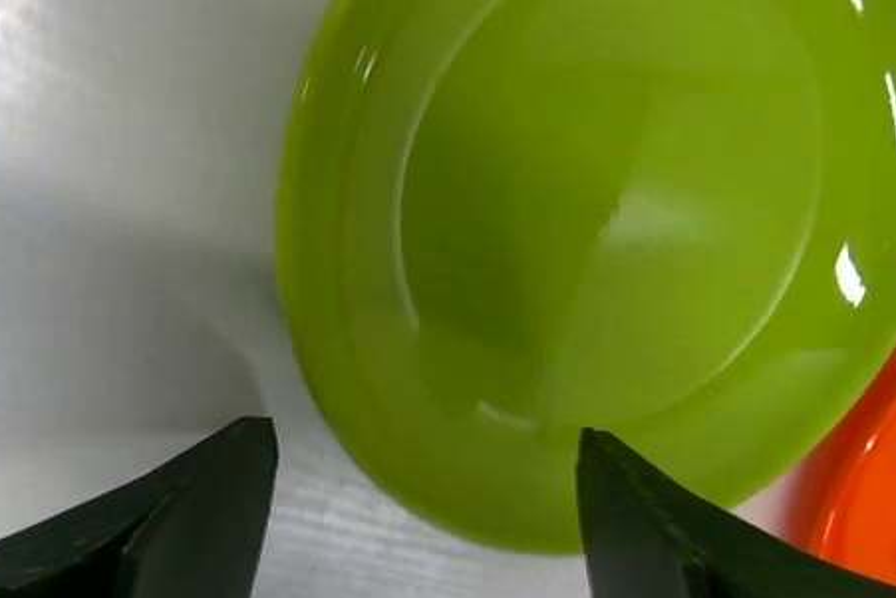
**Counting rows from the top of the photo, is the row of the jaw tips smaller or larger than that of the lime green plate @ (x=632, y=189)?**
Larger.

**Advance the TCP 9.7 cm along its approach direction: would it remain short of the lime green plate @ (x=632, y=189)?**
No.

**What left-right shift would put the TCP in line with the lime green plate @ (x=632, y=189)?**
4.3 cm right.

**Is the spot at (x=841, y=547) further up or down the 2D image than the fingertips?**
Down.

